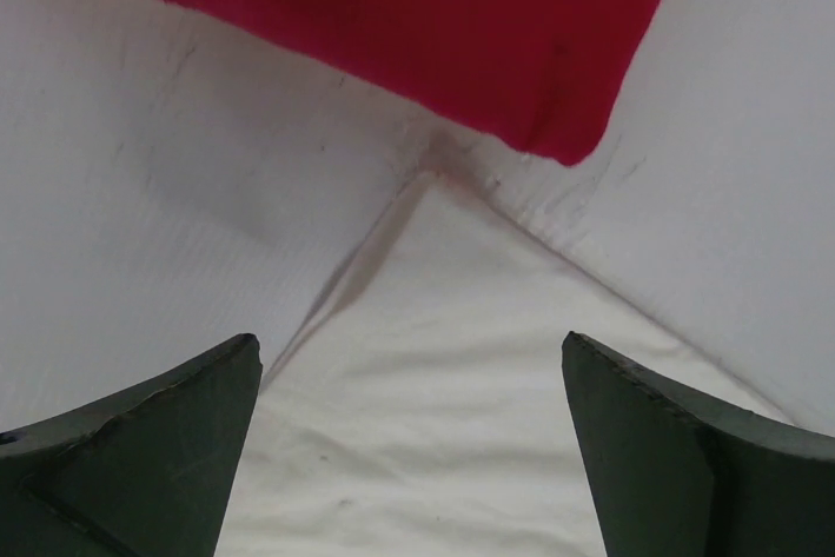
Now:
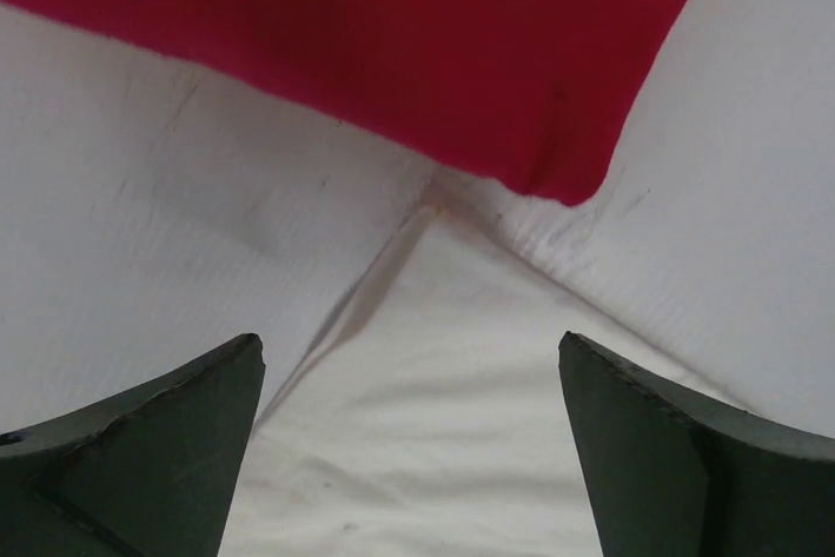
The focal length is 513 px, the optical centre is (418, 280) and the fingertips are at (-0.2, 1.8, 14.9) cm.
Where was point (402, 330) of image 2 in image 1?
[399, 297]
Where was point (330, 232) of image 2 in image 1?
[328, 198]
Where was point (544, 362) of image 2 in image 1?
[541, 334]
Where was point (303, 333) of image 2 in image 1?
[300, 303]
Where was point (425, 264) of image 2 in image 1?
[424, 229]
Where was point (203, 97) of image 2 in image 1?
[199, 63]
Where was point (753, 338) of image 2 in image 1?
[747, 311]
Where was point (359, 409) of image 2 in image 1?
[356, 380]
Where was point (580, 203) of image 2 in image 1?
[578, 162]
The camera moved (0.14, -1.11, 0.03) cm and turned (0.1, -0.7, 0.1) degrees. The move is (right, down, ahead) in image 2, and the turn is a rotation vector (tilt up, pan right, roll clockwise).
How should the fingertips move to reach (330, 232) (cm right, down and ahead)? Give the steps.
Match in image 1: (328, 198)
Lens distortion: small
Without the rotation = (328, 198) rotated by (-0.1, 0.7, -0.1) degrees = (334, 199)
Parallax in y = 199 - 232 = -33 px
Pixels from centre = 199 - 280 = -81 px
Depth = (focal length × move down - pixels from centre × move ahead) / parallax = (513 × (-1.11) - (-81) × 0.03) / (-33) = (-569.43 - (-2.43)) / (-33) = -567 / (-33) = 17.2 cm
Right of the camera = (x - centre x) × depth / focal length = (330 - 418) × 17.2 / 513 = -3.0 cm
Down from the camera = (y - centre y) × depth / focal length = (232 - 280) × 17.2 / 513 = -1.6 cm
Offset = (right, down, depth) - fingertips = (-3.0, -1.6, 17.2) - (-0.2, 1.8, 14.9) = (-2.8, -3.4, 2.3) cm
Is that point where the fingertips would close? no
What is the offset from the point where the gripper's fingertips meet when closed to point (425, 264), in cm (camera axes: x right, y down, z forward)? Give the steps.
Match in image 1: (424, 229)
Lens distortion: small
Without the rotation = (424, 229) rotated by (-0.1, 0.7, -0.1) degrees = (430, 230)
Parallax in y = 230 - 264 = -34 px
Pixels from centre = 230 - 280 = -50 px
Depth = (focal length × move down - pixels from centre × move ahead) / parallax = (513 × (-1.11) - (-50) × 0.03) / (-34) = (-569.43 - (-1.5)) / (-34) = -567.93 / (-34) = 16.7 cm
Right of the camera = (x - centre x) × depth / focal length = (425 - 418) × 16.7 / 513 = 0.2 cm
Down from the camera = (y - centre y) × depth / focal length = (264 - 280) × 16.7 / 513 = -0.5 cm
Offset = (right, down, depth) - fingertips = (0.2, -0.5, 16.7) - (-0.2, 1.8, 14.9) = (0.4, -2.3, 1.8) cm
Is that point where the fingertips would close? no
